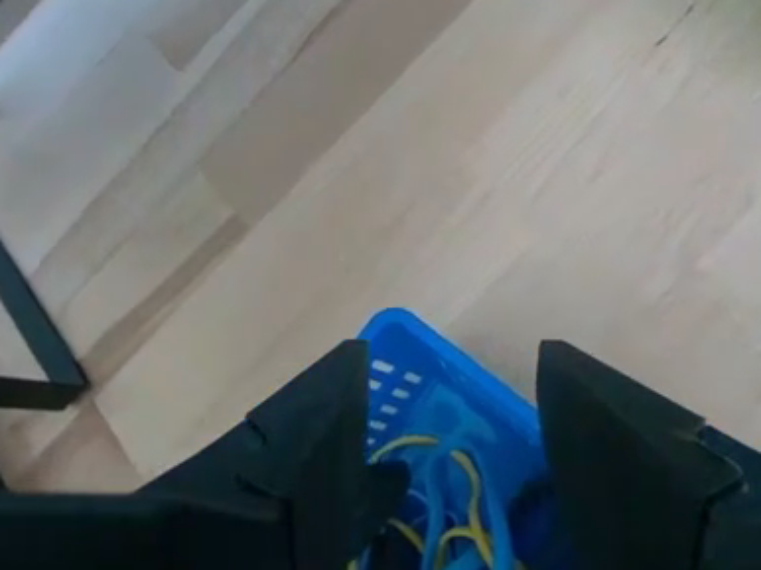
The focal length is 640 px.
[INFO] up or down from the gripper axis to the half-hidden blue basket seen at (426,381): down
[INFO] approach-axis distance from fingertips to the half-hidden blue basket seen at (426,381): 10.8 centimetres
